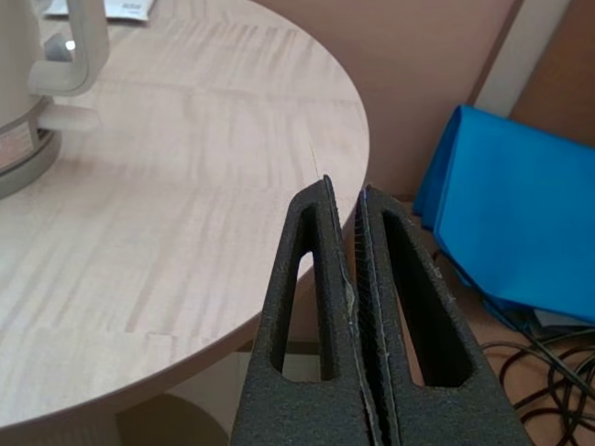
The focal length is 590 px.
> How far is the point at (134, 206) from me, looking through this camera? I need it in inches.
Looks like 15.7 inches.
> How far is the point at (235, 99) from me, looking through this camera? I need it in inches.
Looks like 19.8 inches.
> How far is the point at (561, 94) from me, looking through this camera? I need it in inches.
Looks like 31.2 inches.
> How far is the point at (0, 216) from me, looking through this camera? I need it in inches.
Looks like 14.9 inches.
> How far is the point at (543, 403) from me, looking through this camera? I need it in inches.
Looks like 26.2 inches.
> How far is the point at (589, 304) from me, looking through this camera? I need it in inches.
Looks like 28.5 inches.
